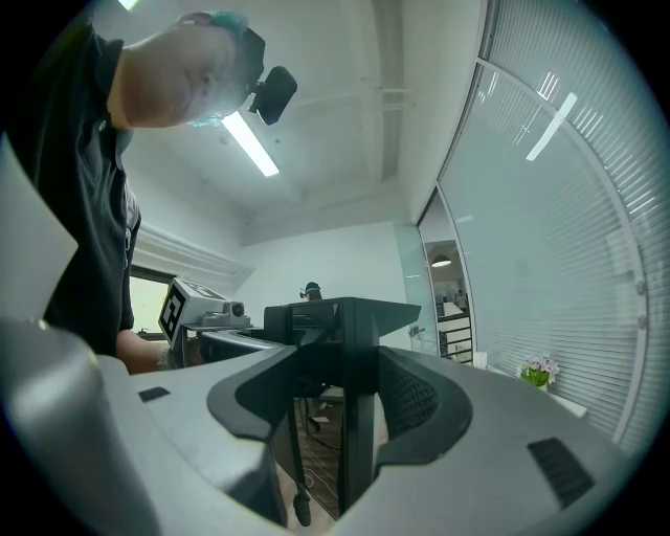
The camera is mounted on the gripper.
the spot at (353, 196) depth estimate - 2.60 m.
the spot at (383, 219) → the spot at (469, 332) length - 2.30 m.
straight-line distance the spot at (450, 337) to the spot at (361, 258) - 1.90 m.
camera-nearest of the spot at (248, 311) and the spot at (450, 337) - The spot at (450, 337).
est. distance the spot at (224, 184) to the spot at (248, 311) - 2.23 m.
